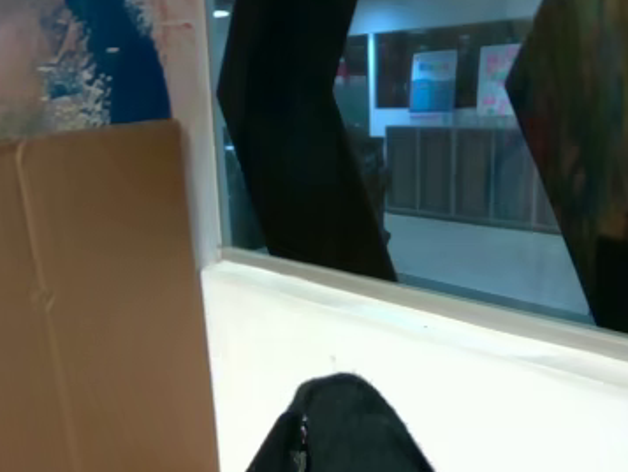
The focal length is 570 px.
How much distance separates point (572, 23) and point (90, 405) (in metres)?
0.666

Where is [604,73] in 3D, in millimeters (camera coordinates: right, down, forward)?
(239, -134, 469)

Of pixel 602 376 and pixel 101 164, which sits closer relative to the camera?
pixel 602 376

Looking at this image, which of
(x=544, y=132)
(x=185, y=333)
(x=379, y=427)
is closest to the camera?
(x=379, y=427)

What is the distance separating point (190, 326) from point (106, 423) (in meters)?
0.166

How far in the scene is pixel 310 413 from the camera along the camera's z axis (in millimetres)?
86

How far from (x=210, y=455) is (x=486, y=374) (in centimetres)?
49.2

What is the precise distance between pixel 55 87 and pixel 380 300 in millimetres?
431

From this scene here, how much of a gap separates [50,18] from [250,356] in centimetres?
47.7

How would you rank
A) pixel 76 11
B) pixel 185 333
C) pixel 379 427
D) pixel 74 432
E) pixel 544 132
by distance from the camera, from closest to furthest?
pixel 379 427 → pixel 544 132 → pixel 76 11 → pixel 74 432 → pixel 185 333

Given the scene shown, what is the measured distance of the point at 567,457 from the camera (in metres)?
0.510

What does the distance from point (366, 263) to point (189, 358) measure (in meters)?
0.312

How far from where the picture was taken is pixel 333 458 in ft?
0.240

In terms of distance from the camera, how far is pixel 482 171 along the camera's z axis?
558mm

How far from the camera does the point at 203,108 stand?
78.2cm

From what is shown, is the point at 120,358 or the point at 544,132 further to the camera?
the point at 120,358

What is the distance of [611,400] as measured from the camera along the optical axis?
47.7 cm

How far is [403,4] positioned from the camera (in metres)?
0.576

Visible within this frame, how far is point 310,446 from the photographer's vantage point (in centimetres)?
7.8

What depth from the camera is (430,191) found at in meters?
0.600

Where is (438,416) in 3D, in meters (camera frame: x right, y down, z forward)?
(0.130, 0.188, 0.593)

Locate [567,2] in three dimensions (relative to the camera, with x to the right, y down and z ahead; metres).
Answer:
(0.212, -0.195, 0.477)

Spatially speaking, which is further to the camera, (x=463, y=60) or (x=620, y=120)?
(x=463, y=60)
